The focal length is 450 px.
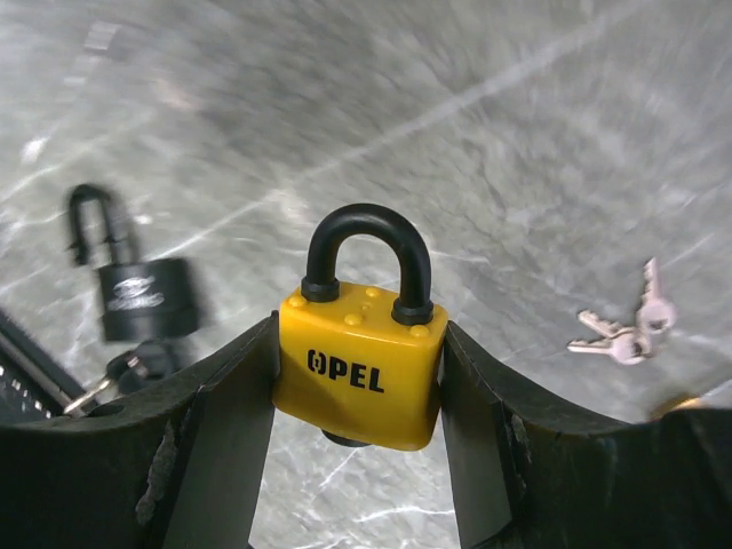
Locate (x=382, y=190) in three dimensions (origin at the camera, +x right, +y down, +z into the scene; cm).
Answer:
(0.5, -4.6, 25.3)

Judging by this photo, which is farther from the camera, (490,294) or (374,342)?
(490,294)

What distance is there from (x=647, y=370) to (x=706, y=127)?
12.9 centimetres

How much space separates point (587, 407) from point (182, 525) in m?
0.242

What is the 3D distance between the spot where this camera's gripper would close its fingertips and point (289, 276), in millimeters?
135

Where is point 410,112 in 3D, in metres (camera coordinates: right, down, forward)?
(0.019, -0.086, 0.242)

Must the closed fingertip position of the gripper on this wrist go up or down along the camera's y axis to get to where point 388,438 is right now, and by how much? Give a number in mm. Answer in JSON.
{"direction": "down", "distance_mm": 28}

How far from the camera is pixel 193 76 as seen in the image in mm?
259

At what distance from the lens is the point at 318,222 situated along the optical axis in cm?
26.4

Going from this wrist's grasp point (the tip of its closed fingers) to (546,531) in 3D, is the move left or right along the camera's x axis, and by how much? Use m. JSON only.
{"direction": "right", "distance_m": 0.029}

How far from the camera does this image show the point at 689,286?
234mm

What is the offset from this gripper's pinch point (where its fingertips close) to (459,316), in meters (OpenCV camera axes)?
(0.054, 0.007, 0.111)

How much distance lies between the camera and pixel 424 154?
9.64 inches

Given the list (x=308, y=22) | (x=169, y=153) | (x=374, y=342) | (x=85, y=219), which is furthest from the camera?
(x=85, y=219)

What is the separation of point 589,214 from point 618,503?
0.218 meters

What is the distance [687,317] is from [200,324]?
0.938 feet

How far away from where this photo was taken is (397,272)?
262 mm

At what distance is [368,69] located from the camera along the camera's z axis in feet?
0.791

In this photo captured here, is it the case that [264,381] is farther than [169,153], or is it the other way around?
[169,153]

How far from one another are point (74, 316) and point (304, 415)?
10.33 inches

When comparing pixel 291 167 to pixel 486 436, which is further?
pixel 291 167

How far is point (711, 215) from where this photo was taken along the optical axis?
225mm

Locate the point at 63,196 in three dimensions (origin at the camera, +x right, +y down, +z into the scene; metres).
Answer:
(-0.204, -0.050, 0.293)

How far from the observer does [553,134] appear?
231 millimetres

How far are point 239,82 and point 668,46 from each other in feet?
0.728

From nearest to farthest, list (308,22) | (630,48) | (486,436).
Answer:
(486,436)
(630,48)
(308,22)

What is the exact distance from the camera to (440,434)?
0.911 feet
